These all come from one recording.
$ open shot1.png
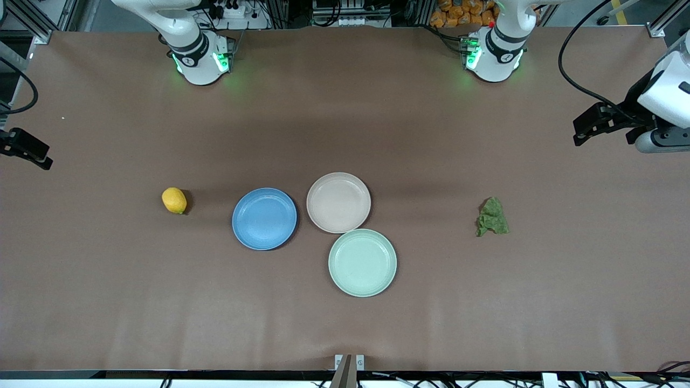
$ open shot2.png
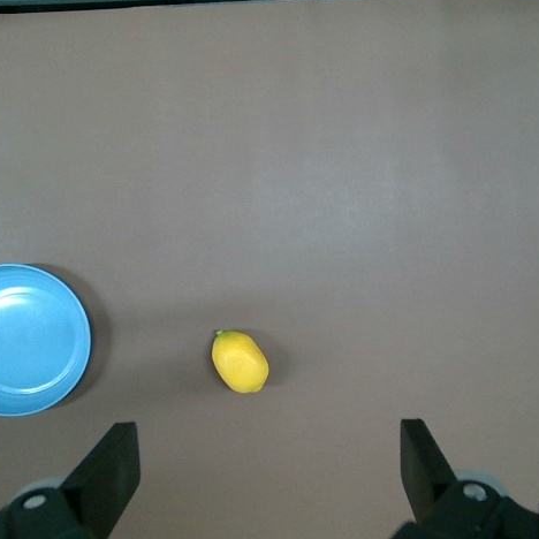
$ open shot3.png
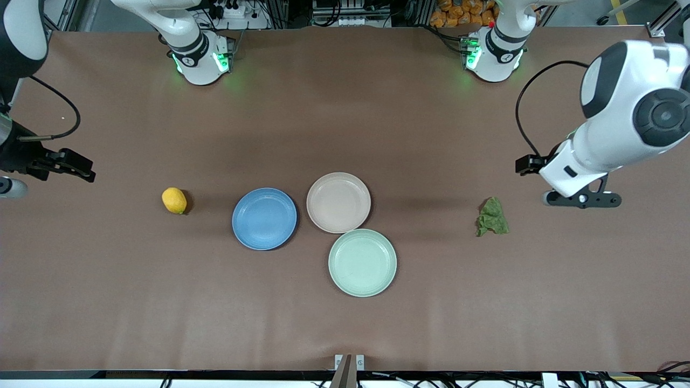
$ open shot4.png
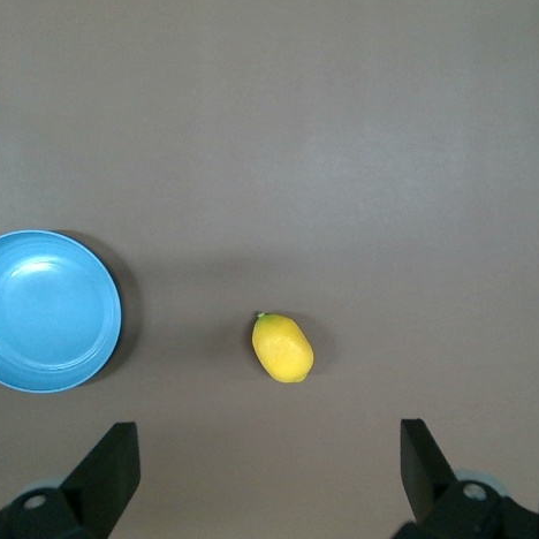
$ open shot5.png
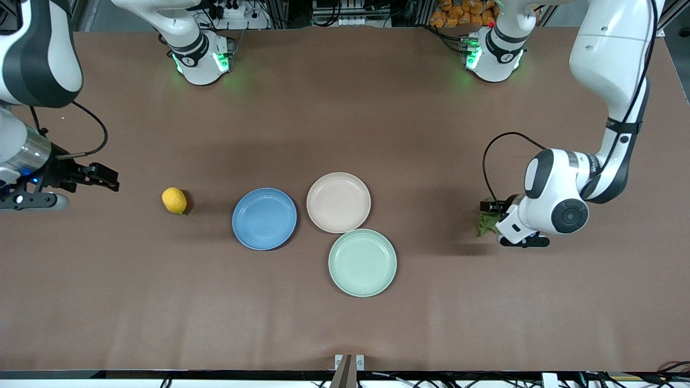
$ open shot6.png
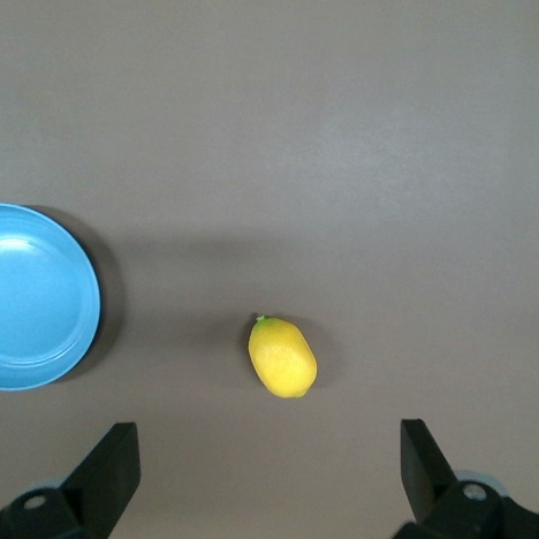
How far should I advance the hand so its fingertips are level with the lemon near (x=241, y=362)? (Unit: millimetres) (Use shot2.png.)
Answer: Roughly 383 mm ahead of the tips.
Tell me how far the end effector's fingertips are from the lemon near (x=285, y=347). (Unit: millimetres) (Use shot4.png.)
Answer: I estimate 341 mm.
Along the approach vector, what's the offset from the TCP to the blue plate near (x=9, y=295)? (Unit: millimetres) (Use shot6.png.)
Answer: Looks like 315 mm.
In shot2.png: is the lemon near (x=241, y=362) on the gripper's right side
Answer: No
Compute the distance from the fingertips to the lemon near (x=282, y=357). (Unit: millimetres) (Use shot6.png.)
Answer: The gap is 274 mm.
